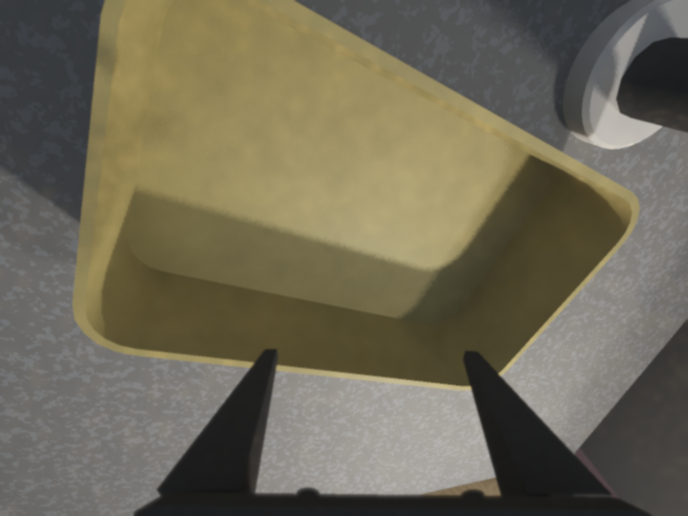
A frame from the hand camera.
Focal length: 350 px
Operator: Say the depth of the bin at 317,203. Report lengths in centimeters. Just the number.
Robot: 23.6
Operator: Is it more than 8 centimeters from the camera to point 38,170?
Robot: Yes
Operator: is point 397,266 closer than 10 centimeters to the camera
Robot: No
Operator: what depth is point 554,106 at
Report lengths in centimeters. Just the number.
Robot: 24.0
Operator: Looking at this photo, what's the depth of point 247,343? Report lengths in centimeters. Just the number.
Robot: 21.6
